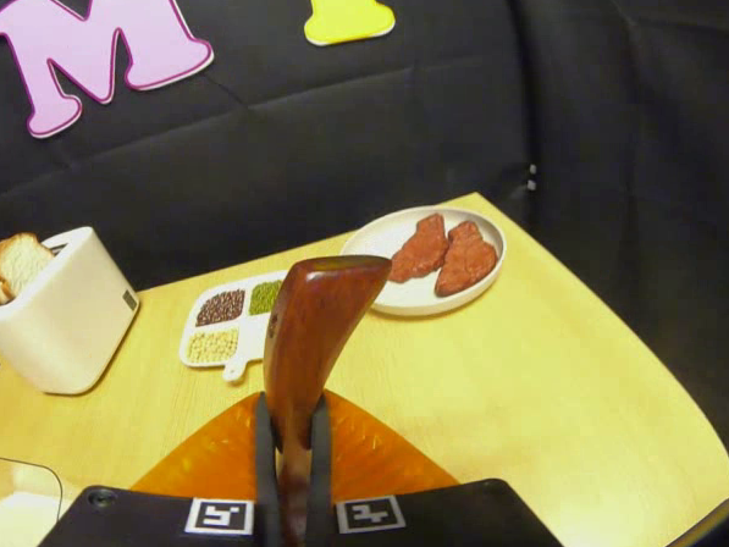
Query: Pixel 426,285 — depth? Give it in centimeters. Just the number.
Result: 43.3
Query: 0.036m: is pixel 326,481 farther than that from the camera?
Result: yes
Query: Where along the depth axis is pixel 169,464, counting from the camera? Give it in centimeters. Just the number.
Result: 8.5
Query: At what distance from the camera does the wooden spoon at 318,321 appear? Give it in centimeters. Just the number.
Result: 10.7
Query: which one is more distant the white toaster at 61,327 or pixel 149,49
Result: pixel 149,49
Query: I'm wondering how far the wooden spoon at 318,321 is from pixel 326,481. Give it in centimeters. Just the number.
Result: 5.0
